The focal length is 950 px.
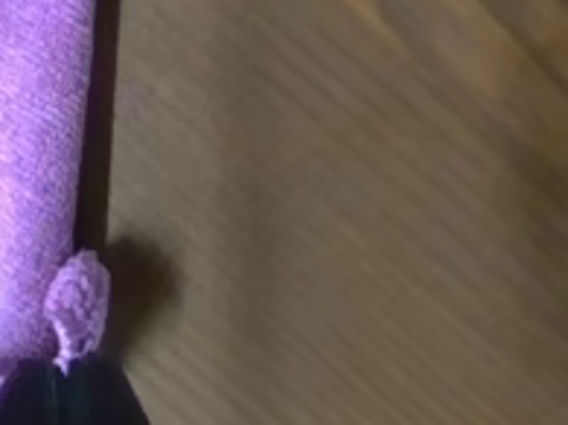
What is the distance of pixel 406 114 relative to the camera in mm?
245

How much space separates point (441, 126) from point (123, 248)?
84 millimetres

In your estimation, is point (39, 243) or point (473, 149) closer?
point (39, 243)

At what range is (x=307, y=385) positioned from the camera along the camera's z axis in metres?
0.25

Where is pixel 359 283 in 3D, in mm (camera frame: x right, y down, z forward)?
(17, 17, 249)

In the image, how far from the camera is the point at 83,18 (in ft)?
0.72

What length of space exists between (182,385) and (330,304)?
0.04m

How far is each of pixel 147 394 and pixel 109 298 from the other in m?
0.03

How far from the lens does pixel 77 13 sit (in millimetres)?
218

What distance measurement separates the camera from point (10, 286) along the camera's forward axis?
220 millimetres

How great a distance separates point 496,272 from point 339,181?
4.3 centimetres

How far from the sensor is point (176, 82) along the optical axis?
0.24 metres

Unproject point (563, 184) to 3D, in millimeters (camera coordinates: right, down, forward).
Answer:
(65, -8, 251)

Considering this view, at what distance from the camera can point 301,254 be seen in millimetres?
246

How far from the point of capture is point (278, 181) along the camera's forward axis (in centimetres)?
24.3

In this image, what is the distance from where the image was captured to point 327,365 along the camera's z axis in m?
0.25

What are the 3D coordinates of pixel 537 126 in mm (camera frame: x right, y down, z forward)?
(59, -22, 249)

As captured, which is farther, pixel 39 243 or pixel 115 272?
pixel 115 272

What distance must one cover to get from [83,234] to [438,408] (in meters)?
0.10

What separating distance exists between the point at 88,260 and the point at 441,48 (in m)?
0.10
